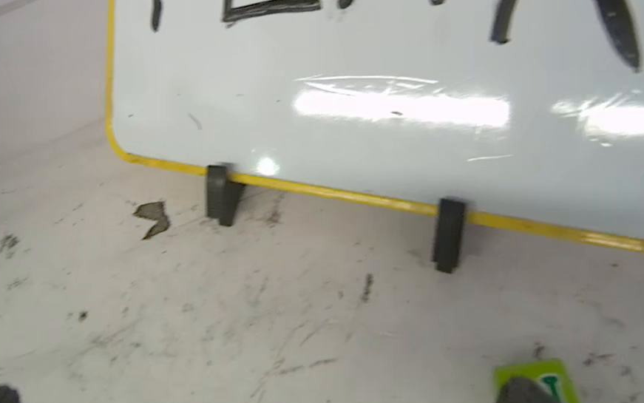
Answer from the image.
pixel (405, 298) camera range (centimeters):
29
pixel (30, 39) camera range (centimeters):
48
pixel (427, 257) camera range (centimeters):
30
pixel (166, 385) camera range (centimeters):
29
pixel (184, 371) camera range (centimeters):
29
